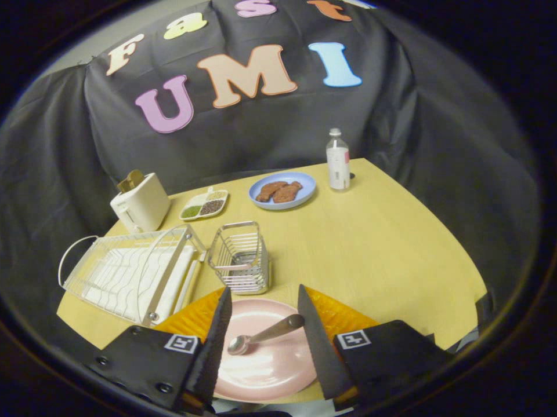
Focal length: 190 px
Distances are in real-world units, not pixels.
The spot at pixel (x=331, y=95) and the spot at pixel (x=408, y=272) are 78.6 cm apart.
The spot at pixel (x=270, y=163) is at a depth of 86.3 cm.
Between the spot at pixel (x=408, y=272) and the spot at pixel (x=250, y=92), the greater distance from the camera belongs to the spot at pixel (x=250, y=92).
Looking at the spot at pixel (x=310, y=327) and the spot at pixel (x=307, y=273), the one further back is the spot at pixel (x=307, y=273).
